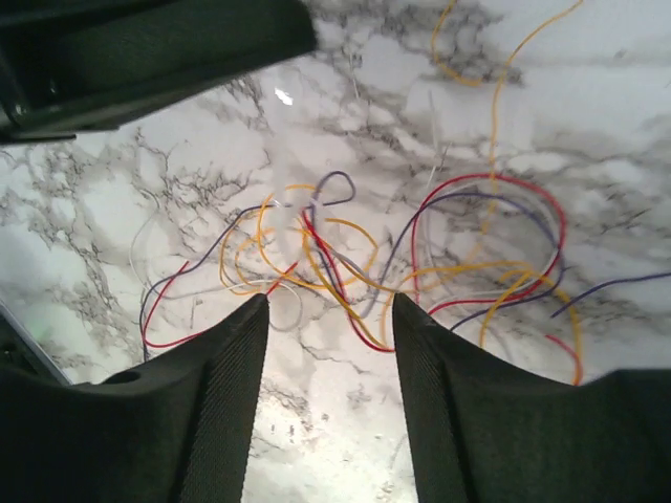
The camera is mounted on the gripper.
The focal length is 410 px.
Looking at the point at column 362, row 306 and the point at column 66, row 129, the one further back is the point at column 362, row 306.
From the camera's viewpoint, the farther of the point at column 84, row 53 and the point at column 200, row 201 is the point at column 200, row 201.
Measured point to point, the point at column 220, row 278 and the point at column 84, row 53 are 22.9 centimetres apart.
